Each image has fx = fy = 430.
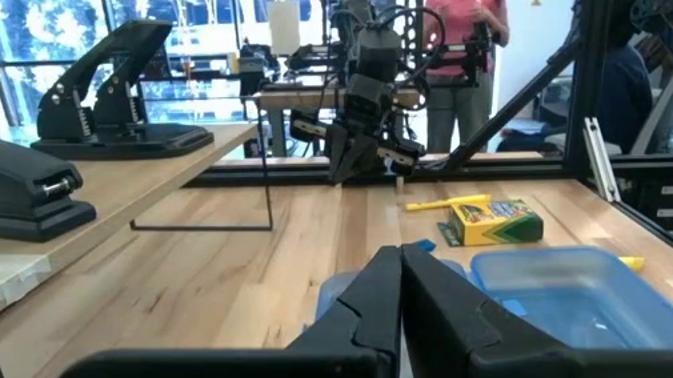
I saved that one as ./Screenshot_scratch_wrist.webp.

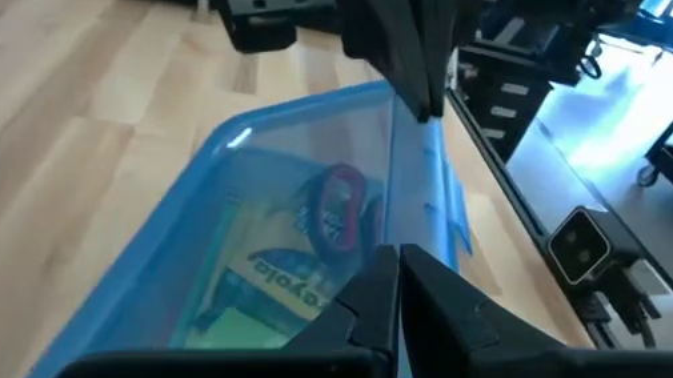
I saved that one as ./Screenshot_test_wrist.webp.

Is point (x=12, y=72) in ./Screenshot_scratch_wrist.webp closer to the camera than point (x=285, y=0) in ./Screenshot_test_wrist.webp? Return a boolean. False
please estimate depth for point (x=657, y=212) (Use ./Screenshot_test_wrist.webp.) About 236.1 centimeters
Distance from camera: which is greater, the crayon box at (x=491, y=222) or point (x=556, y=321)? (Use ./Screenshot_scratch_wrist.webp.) The crayon box at (x=491, y=222)
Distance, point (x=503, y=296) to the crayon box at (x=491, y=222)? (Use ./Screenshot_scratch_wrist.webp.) About 13.0 centimeters
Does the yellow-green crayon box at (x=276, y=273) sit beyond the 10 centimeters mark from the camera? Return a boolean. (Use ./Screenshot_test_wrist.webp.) True
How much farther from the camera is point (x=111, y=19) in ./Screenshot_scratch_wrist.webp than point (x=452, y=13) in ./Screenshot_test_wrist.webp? 378.0 centimeters
